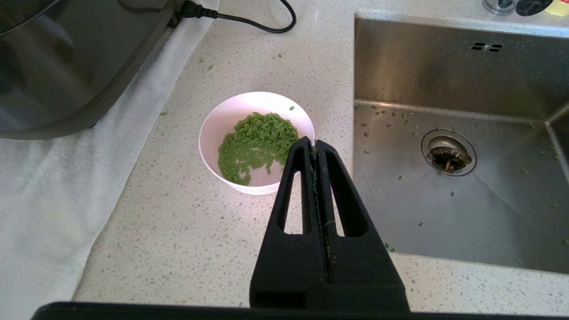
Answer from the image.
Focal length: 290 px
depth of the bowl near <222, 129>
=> 32.9 cm
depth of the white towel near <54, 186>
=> 30.9 cm
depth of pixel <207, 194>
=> 31.8 cm
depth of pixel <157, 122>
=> 36.1 cm
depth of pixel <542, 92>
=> 57.5 cm
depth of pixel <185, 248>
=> 28.9 cm
